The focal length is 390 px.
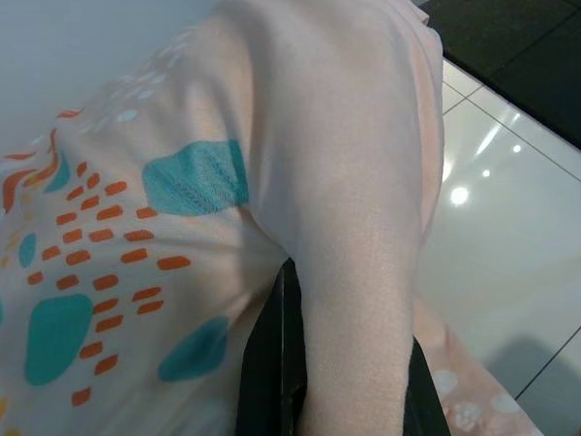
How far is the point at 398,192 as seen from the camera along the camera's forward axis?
78 millimetres

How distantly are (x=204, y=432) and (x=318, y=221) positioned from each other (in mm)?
51

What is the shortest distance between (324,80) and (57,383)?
0.335ft

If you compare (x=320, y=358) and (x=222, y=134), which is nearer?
(x=320, y=358)

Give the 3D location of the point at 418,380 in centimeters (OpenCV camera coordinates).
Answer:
(2.0, 2.5, 6.1)

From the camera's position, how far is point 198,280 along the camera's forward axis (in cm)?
10.6

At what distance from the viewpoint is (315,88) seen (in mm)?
95

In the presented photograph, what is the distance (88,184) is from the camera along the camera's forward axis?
13.2 cm

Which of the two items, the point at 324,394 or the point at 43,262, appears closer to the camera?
the point at 324,394

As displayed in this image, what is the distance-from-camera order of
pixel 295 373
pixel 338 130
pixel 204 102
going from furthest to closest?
pixel 204 102 → pixel 338 130 → pixel 295 373

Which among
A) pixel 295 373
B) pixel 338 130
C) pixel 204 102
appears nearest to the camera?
pixel 295 373

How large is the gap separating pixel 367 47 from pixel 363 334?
0.08 meters

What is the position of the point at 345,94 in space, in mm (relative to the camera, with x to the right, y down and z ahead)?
(13, -30, 94)

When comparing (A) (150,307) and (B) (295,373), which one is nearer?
(B) (295,373)

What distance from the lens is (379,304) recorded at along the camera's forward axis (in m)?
0.07

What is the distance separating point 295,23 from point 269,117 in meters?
0.03

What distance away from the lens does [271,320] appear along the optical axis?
71 mm

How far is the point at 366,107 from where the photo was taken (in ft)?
0.30

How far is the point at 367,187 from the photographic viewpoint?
77mm

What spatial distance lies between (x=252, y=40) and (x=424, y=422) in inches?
4.19

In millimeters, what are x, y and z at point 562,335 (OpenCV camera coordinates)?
(594, 257, 862)

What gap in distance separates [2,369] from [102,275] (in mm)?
34

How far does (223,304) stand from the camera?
10.1 cm
